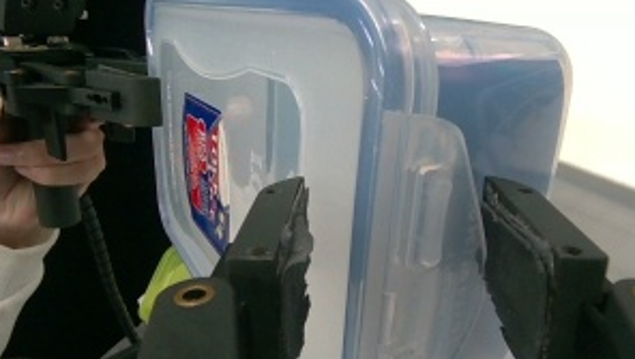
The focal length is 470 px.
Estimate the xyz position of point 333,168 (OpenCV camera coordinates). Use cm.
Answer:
(0.3, -0.2, 9.4)

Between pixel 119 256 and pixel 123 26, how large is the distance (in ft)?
2.133

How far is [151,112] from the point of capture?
0.761 feet

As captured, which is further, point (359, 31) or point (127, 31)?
point (127, 31)

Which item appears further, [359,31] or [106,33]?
[106,33]

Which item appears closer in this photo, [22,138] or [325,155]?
[325,155]

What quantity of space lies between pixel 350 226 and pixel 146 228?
1427 mm

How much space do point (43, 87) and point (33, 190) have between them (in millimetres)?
102

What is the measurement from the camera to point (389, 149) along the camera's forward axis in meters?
0.082

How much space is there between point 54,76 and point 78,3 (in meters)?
0.079

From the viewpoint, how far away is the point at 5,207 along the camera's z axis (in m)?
0.307

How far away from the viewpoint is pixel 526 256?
77mm

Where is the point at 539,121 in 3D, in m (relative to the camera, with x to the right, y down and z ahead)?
(0.052, -0.014, 0.105)

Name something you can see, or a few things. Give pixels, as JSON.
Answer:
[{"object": "container", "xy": [269, 72]}]

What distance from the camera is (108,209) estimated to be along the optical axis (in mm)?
1332

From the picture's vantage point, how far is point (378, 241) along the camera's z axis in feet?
0.281

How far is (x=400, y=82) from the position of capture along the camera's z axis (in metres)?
0.080

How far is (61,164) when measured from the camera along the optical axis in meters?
0.285
